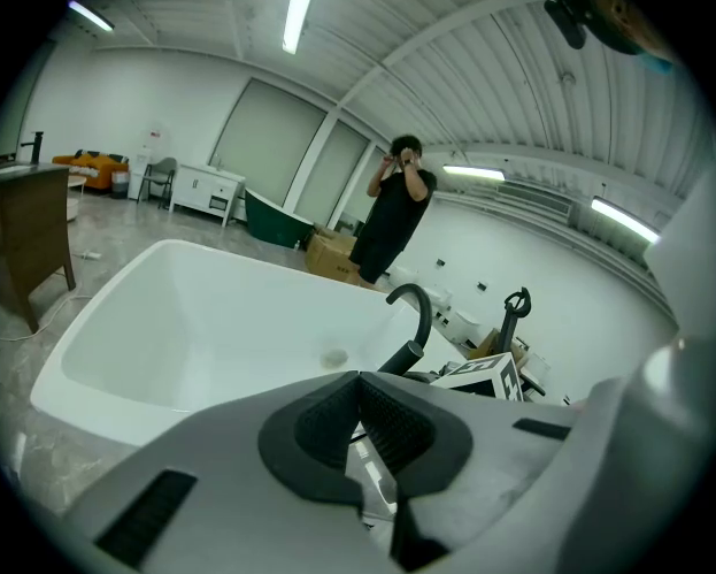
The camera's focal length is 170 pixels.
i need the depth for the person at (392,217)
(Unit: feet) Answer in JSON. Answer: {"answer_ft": 4.3}
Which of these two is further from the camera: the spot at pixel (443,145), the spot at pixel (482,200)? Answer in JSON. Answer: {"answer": "spot at pixel (482,200)"}
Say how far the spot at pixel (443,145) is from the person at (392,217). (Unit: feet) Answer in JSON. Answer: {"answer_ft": 8.8}
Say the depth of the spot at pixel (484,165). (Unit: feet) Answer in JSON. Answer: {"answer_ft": 7.5}
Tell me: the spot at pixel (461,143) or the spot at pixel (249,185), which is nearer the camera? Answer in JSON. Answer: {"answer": "spot at pixel (461,143)"}
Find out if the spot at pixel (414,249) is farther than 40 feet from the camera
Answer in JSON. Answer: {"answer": false}
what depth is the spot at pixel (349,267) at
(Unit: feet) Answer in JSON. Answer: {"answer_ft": 8.4}
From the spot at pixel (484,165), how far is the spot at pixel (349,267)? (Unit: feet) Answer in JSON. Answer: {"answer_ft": 9.9}
